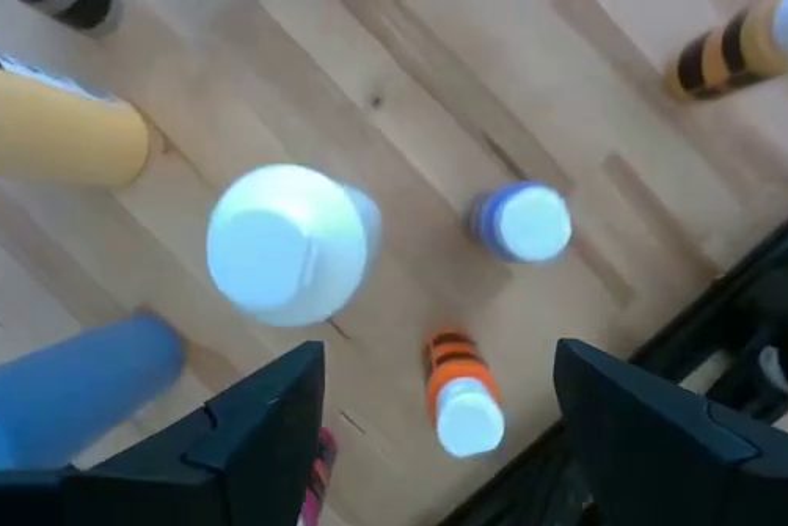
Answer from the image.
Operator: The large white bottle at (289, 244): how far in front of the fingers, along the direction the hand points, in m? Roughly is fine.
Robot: about 0.03m
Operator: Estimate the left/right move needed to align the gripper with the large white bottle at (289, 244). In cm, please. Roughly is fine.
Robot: left 4cm
